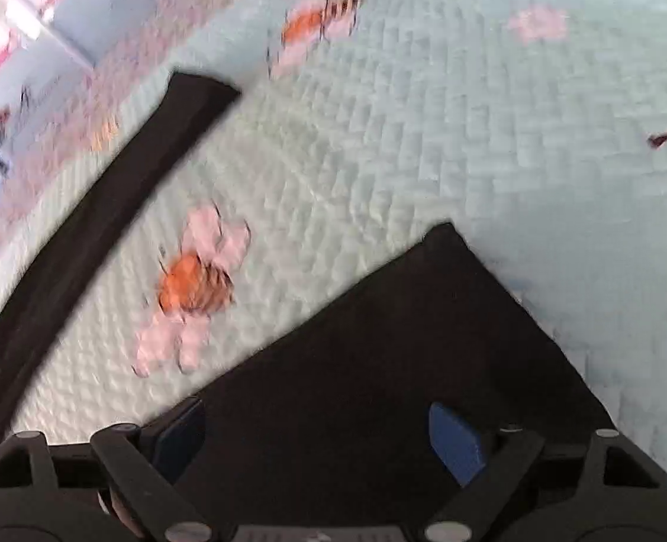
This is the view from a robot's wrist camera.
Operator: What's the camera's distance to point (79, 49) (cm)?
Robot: About 174.4 cm
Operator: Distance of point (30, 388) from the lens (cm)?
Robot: About 37.9 cm
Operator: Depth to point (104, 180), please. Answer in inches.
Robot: About 19.4 in
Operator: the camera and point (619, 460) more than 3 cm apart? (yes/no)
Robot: Yes
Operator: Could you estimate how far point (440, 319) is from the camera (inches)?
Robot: About 7.7 in
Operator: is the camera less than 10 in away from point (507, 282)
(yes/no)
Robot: Yes
